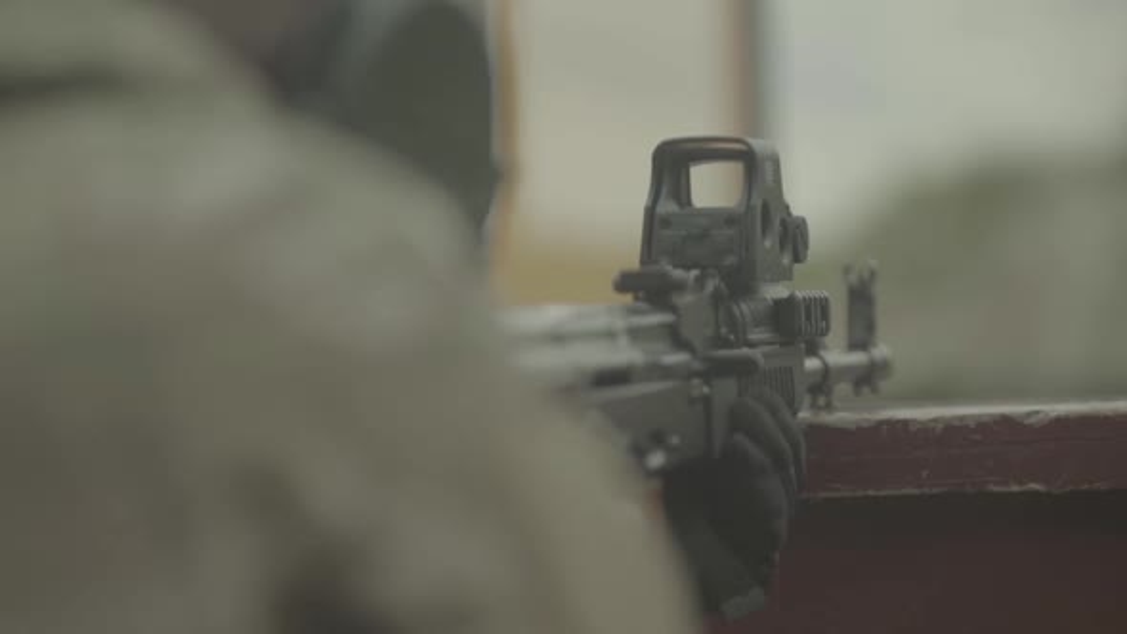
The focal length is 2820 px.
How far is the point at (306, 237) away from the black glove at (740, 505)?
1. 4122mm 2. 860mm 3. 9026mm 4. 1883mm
2
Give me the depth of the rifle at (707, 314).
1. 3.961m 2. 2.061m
2
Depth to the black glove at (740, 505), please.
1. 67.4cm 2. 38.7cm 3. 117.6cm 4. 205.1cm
4
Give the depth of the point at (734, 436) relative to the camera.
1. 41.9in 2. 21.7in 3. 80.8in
3
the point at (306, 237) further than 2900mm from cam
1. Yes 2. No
2
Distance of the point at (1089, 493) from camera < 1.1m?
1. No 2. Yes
1
